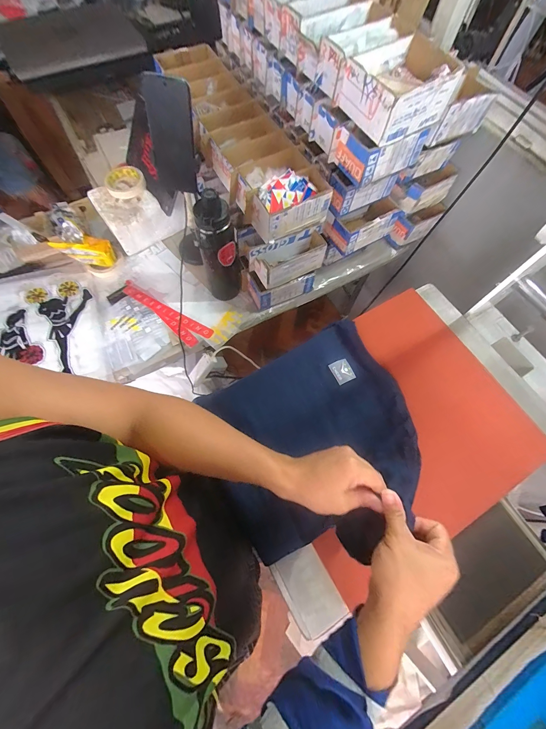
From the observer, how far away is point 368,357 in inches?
22.21

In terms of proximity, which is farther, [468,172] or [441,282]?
[441,282]

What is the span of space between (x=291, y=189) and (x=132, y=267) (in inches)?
19.02

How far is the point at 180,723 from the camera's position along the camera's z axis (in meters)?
0.188

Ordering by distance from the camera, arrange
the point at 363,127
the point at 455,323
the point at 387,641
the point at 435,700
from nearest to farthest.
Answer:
the point at 387,641
the point at 435,700
the point at 363,127
the point at 455,323

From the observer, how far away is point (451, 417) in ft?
1.835

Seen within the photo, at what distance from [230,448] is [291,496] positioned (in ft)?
0.306

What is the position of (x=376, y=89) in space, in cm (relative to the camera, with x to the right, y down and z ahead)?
(17.1, -45.2, 48.4)

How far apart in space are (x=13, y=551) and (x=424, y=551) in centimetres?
35.2

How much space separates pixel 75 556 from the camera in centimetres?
18.6

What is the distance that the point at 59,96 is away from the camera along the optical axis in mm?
1386

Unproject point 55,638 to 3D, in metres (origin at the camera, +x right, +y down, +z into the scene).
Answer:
(-0.118, 0.148, 0.159)

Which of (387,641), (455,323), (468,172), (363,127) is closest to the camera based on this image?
(387,641)

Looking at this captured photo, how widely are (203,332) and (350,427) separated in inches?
17.04

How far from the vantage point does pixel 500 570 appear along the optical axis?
54.2cm

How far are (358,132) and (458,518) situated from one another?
0.741 metres

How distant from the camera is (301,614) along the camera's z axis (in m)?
0.439

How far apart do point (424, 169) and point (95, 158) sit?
1080 mm

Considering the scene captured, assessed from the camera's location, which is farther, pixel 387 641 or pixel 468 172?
pixel 468 172

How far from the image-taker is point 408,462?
0.422 meters

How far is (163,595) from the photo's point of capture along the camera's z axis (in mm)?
241

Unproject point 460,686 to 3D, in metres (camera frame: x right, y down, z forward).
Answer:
(0.261, 0.448, 0.410)

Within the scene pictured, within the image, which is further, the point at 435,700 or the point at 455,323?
the point at 455,323
